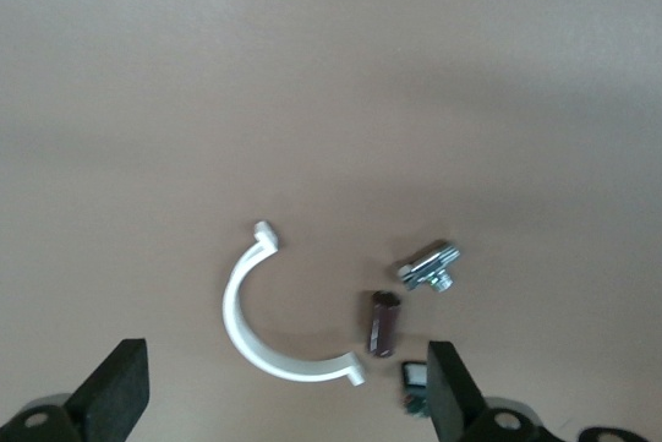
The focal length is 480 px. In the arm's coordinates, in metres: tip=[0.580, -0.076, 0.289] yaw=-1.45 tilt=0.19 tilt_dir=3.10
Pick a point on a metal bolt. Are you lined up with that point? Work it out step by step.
Metal bolt: at (432, 265)
Where the gripper would land: (315, 169)
Offset right in the picture ≈ 0.112 m
Offset up in the picture ≈ -0.093 m
Picture right, in the arm's axes = (cos(yaw), sin(yaw)) = (cos(-1.45), sin(-1.45)) = (0.121, -0.993)
Picture up, in the arm's axes = (-sin(yaw), cos(yaw)) = (0.993, 0.121)
Move = offset right · picture right + offset up · picture up = 0.112 · (0.121, -0.993) + (-0.093) · (0.993, 0.121) = (-0.079, -0.122) m
Target = tip + move = (0.580, -0.076) + (-0.079, -0.122) = (0.501, -0.198) m
Distance to move = √((-0.079)² + (-0.122)²) = 0.145 m
Lined up (within 0.02 m)? 0.145 ≥ 0.02, so no
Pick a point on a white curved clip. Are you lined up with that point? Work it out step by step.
White curved clip: at (252, 348)
Where the gripper would land: (315, 169)
Offset right in the picture ≈ -0.068 m
Offset up in the picture ≈ -0.187 m
Picture right, in the arm's axes = (cos(yaw), sin(yaw)) = (cos(-1.45), sin(-1.45)) = (0.121, -0.993)
Picture up, in the arm's axes = (-sin(yaw), cos(yaw)) = (0.993, 0.121)
Move = offset right · picture right + offset up · picture up = -0.068 · (0.121, -0.993) + (-0.187) · (0.993, 0.121) = (-0.194, 0.045) m
Target = tip + move = (0.580, -0.076) + (-0.194, 0.045) = (0.386, -0.031) m
Distance to move = √((-0.194)² + 0.045²) = 0.199 m
Lined up (within 0.02 m)? 0.199 ≥ 0.02, so no
